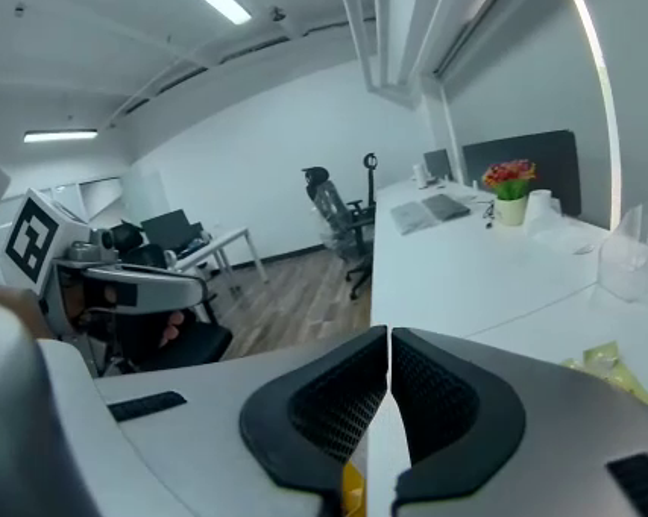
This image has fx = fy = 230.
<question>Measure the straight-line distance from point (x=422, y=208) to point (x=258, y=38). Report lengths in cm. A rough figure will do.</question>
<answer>Estimated: 375 cm.</answer>
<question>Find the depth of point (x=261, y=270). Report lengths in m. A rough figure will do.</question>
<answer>Roughly 3.08 m from the viewpoint.</answer>
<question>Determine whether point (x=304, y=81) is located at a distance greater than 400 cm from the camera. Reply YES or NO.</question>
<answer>NO</answer>
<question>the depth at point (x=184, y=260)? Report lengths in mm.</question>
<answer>Estimated at 2105 mm.</answer>
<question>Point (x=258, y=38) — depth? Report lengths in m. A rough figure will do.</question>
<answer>Estimated at 2.58 m.</answer>
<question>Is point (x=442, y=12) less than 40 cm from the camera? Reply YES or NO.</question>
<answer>NO</answer>
